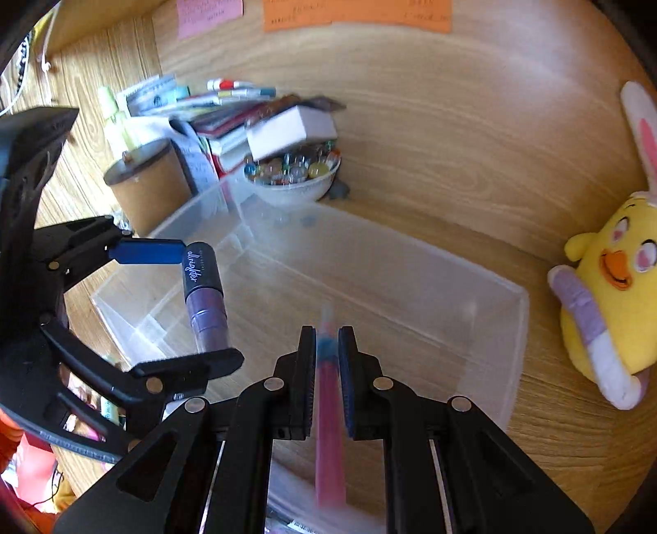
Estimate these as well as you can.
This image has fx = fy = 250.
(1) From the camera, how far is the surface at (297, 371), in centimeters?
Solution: I'd estimate 9cm.
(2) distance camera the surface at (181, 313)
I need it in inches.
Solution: 8in or so.
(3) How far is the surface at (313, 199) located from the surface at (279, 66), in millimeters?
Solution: approx 176mm
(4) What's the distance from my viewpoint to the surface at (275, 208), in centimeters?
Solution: Roughly 26cm.
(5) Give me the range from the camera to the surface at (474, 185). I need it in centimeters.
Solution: 23cm or so.
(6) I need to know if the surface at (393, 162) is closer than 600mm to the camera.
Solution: yes
